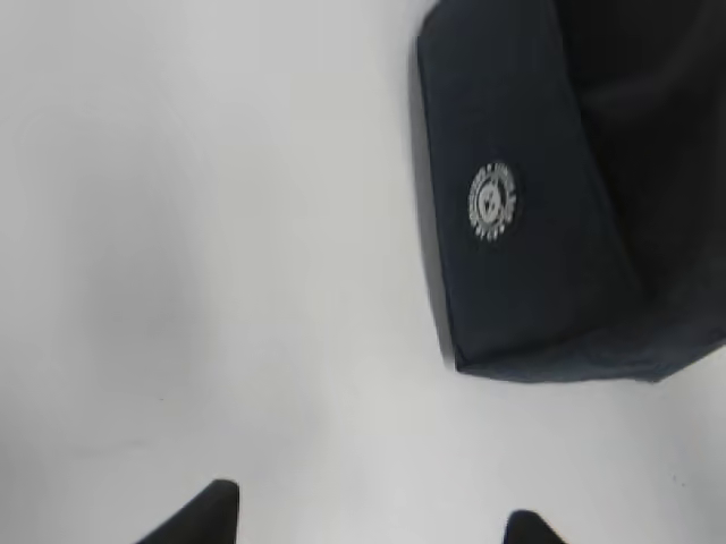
What distance is the surface at 656,466 from the camera at? Use a full sentence. The distance from the camera to the surface at 656,466 is 32.2 centimeters.
What's the 3D distance the surface at 421,419 to the surface at 377,503? Use a full sentence. The direct distance between the surface at 421,419 and the surface at 377,503 works out to 4.8 centimeters.
Camera distance of the surface at 475,473? Use a full sentence. The surface at 475,473 is at a depth of 30.0 centimeters.
how far away is the surface at 18,112 from the camera in this shot
Use a full sentence. The surface at 18,112 has a depth from the camera of 31.3 centimeters.
